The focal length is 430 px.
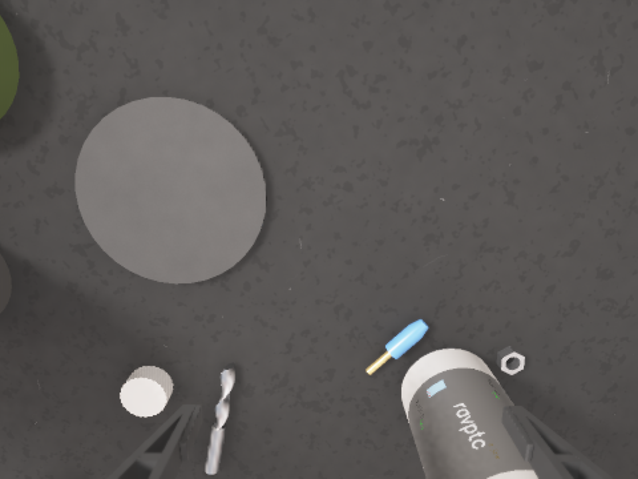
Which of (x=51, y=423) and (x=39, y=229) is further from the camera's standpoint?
(x=51, y=423)

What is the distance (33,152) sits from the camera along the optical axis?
0.21 m

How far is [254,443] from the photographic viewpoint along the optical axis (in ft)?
0.85

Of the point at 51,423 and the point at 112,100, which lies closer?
the point at 112,100

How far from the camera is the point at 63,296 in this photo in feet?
0.76

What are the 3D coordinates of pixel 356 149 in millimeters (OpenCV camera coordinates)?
(19, -45, 213)

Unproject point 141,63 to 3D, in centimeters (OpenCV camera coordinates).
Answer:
(-8.3, -8.2, 20.1)

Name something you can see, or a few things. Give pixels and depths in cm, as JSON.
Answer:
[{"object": "can", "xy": [460, 418], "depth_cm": 18.7}, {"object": "cap", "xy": [146, 391], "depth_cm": 23.6}, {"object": "nut", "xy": [513, 365], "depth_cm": 24.4}, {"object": "plug", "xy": [400, 343], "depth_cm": 23.2}, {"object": "coaster", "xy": [170, 189], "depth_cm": 21.3}]

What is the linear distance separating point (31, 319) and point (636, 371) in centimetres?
34.6

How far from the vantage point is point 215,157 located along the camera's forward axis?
0.687ft

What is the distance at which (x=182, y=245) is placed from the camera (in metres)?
0.22

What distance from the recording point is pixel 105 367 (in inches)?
9.63

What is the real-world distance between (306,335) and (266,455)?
0.277ft

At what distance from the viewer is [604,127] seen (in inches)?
8.31

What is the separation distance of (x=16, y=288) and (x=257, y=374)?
0.14m

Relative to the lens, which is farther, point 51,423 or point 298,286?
point 51,423

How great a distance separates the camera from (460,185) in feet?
0.72

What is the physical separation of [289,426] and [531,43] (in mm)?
243
